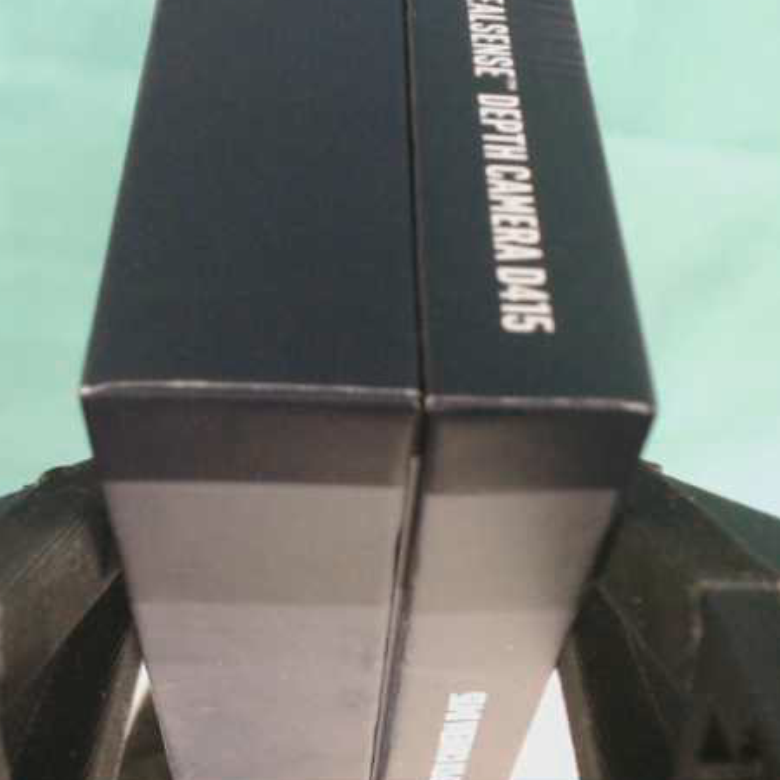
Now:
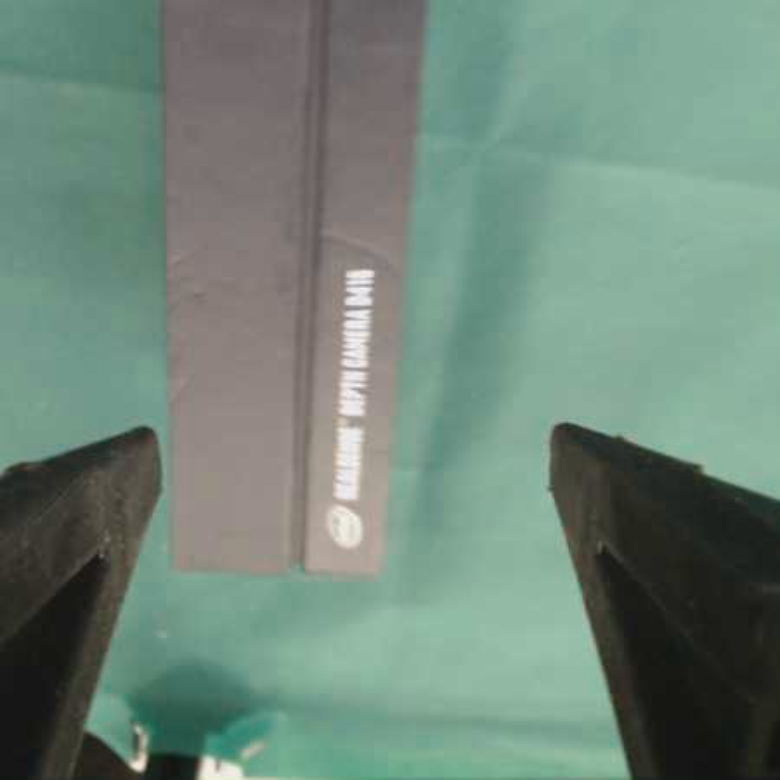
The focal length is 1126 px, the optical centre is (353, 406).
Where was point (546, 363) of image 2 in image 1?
hidden
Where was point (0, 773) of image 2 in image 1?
on the gripper
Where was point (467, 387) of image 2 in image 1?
hidden
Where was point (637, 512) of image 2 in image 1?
on the gripper
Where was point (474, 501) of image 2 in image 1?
hidden
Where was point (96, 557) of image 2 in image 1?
on the gripper
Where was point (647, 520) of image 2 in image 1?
on the gripper
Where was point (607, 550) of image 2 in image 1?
on the gripper
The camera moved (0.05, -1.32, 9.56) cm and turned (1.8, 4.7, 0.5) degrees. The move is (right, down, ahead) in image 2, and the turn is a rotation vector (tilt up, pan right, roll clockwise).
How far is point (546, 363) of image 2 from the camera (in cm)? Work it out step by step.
Match in image 1: hidden, so can't triangulate
Depth by eye ≈ 36.2 cm
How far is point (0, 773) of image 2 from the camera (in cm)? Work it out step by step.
Match in image 1: it moves with the camera, so can't triangulate
Depth by eye ≈ 11.6 cm
